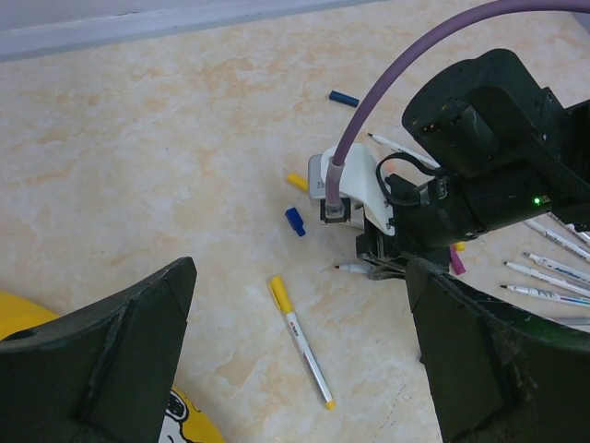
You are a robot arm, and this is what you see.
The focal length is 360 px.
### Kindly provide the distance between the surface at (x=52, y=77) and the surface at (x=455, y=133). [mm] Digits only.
499

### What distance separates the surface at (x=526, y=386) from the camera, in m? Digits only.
0.070

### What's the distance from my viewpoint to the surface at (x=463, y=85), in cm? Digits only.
20.4

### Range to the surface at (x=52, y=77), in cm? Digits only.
46.0

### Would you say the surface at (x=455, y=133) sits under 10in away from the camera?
yes

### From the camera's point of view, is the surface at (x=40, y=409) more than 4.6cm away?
yes

